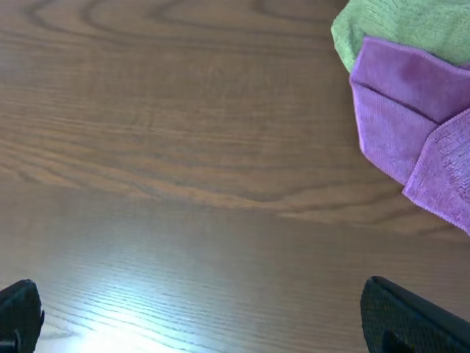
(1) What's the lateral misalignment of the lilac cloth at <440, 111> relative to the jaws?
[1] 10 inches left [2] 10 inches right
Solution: 2
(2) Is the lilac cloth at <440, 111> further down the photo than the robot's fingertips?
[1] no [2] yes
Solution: 1
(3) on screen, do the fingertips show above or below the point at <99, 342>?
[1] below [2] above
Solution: 2
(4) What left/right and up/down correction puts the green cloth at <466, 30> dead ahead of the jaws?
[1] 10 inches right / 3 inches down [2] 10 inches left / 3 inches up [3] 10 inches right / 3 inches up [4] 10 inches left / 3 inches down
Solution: 3
